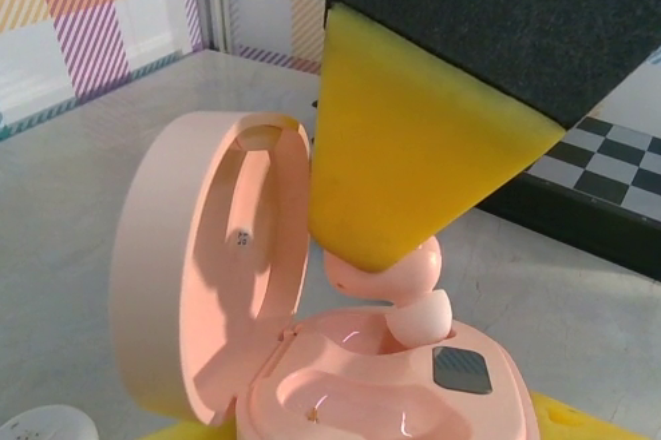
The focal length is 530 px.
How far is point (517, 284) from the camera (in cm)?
39.2
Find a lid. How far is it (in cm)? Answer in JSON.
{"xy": [210, 248], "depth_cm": 7.7}
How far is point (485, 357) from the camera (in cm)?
8.4
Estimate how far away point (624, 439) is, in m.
0.070
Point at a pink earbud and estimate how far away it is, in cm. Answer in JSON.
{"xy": [422, 318], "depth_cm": 9.1}
